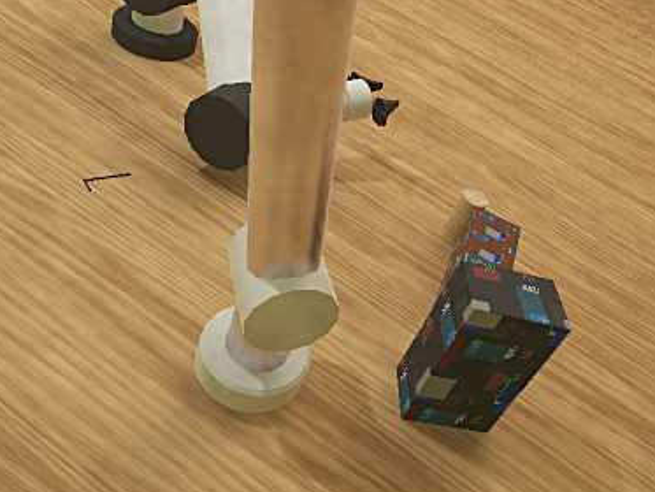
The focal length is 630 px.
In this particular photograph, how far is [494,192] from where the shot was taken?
1022 millimetres

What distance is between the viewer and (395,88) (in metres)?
1.192

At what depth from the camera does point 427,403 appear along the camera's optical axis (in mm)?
621

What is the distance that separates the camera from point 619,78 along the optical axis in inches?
66.98

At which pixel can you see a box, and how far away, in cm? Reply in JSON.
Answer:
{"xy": [480, 347], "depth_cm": 56.3}

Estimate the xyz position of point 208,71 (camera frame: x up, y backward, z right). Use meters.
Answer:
(0.224, -0.803, -0.149)

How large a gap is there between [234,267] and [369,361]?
0.214m

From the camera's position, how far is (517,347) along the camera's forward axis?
22.18 inches

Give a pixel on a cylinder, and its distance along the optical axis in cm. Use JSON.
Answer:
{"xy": [462, 215], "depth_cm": 84.6}

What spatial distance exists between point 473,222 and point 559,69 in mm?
1007

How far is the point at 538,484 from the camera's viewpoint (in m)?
0.632

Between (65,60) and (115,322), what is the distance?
479mm

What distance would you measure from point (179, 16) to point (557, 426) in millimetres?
802

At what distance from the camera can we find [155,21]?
975 millimetres

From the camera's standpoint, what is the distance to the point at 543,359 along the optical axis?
0.576 meters

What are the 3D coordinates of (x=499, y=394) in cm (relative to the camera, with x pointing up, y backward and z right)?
(-14.6, -61.2, 17.1)
